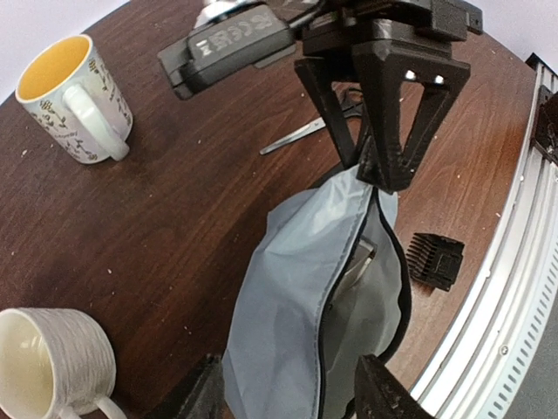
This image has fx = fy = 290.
Query: When swapping the printed mug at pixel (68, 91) and the scissors, which object travels toward the left of the frame: the scissors or the printed mug?
[a] the scissors [b] the printed mug
Result: [a] the scissors
Query: If the gripper's shell got scuffed by the scissors, which side, left or right in the camera's view, would the scuff least likely be on?
[a] left [b] right
Result: [a] left
Query: Which side of the printed mug is its far side from the gripper, right or left, as the camera sees it?
[a] left [b] right
Result: [a] left
Query: If the two objects were slid sideways until they lined up along the camera's line of sight, which would be blocked from view, the printed mug or the scissors?
[a] the printed mug [b] the scissors
Result: [b] the scissors
Query: Would a camera move just long enough to touch the scissors be too short to touch the printed mug?
[a] yes [b] no
Result: [b] no
